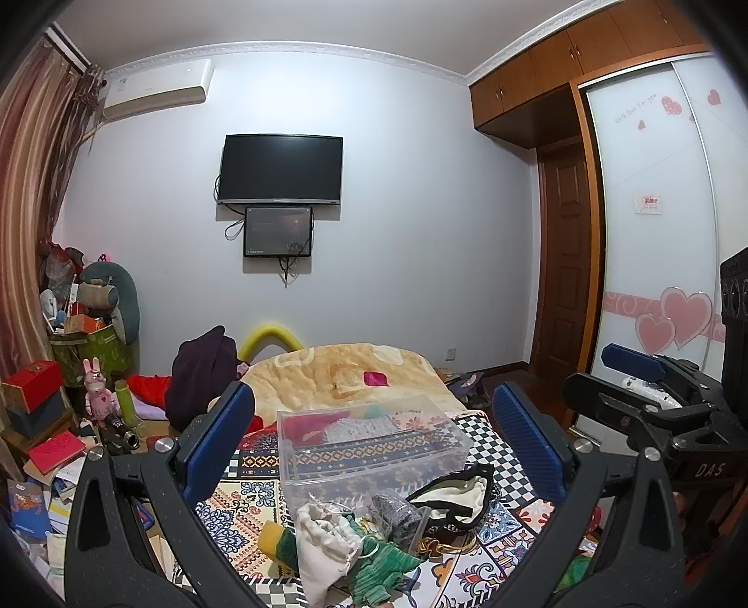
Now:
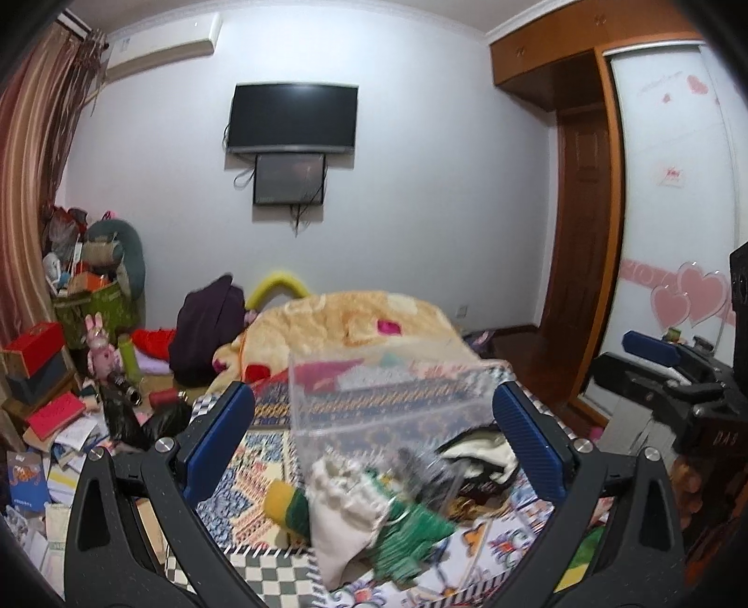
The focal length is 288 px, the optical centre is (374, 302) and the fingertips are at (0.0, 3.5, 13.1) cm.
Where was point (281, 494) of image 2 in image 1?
[272, 533]
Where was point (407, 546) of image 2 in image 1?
[379, 576]
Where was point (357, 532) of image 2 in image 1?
[335, 564]
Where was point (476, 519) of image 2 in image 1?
[444, 555]
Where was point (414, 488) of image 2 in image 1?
[387, 529]
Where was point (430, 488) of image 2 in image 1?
[399, 529]
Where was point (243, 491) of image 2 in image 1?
[240, 531]
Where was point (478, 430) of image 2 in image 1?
[450, 477]
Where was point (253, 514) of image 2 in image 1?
[249, 550]
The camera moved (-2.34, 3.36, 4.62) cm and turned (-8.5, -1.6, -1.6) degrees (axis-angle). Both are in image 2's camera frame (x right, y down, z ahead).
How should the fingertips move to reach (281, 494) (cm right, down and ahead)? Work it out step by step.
Match in image 1: (272, 533)
Lens distortion: too large to triangulate
Estimated depth ≈ 18.9 cm
Right of the camera ≈ -7.7 cm
Down from the camera ≈ 15.9 cm
From the fingertips = (right, down, depth) - fingertips = (-7.7, 15.9, 18.9) - (0.0, 3.5, 13.1) = (-7.7, 12.4, 5.8) cm
Between the fingers? no
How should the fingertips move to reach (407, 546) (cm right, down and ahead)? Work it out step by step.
Match in image 1: (379, 576)
Lens distortion: too large to triangulate
Estimated depth ≈ 16.8 cm
Right of the camera ≈ 2.7 cm
Down from the camera ≈ 19.7 cm
From the fingertips = (right, down, depth) - fingertips = (2.7, 19.7, 16.8) - (0.0, 3.5, 13.1) = (2.7, 16.2, 3.7) cm
Between the fingers? no
